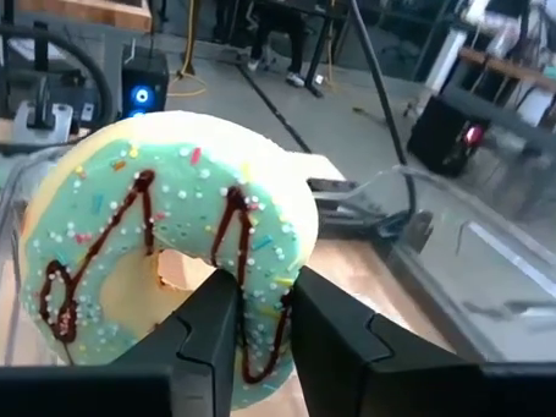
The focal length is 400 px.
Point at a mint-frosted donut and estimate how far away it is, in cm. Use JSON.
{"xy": [177, 182], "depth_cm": 8.8}
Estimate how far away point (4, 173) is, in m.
0.300
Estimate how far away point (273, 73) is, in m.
4.416
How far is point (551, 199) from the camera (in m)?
2.660
